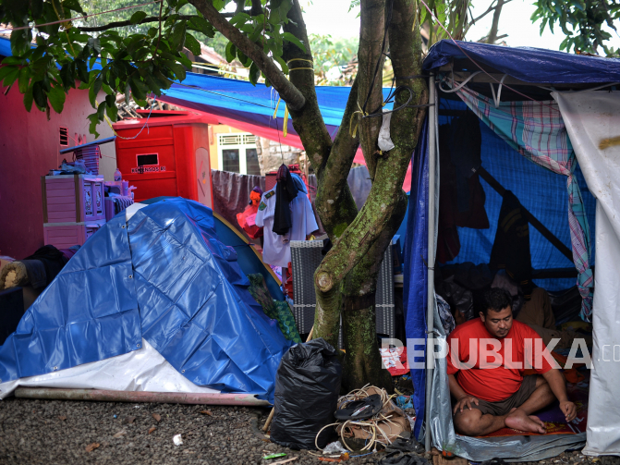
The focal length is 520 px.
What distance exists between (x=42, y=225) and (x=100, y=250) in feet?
10.4

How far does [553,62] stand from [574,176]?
768 millimetres

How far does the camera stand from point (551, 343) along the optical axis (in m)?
4.05

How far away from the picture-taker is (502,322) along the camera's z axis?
362 cm

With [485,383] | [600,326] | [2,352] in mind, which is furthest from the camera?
[2,352]

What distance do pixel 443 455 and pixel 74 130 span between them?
25.6 ft

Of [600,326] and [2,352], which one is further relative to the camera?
[2,352]

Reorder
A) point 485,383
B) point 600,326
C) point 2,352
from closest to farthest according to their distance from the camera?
point 600,326, point 485,383, point 2,352

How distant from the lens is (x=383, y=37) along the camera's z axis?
3356 mm

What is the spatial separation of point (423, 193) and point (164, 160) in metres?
7.96

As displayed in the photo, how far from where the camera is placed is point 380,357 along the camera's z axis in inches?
163

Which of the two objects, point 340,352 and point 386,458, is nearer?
point 386,458

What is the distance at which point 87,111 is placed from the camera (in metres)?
9.36

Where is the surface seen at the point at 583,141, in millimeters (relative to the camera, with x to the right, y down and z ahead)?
(1704, -564, 3189)

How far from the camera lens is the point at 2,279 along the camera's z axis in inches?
205

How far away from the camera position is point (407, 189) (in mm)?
9537

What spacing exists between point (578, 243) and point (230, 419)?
2.81 m

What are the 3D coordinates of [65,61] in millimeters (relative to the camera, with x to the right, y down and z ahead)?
(-1769, -1237, 3847)

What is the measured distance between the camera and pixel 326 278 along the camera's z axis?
3.41 meters

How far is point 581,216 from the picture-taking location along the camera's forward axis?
3.40 metres

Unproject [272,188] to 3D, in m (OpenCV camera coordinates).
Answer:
(-0.52, -0.62, 7.29)

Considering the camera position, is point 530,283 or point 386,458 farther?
point 530,283

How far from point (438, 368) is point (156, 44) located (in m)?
3.04
